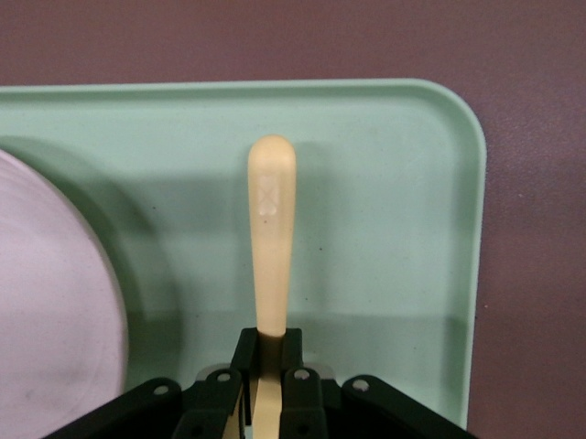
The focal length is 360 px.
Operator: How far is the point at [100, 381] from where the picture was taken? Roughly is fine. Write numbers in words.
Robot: One hundred ninety-two millimetres.
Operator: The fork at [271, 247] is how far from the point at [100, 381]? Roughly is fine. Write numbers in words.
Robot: One hundred thirty-eight millimetres.
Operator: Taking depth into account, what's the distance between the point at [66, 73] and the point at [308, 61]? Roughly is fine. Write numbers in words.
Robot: One hundred twenty-three millimetres.
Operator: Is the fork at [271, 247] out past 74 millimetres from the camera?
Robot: Yep.
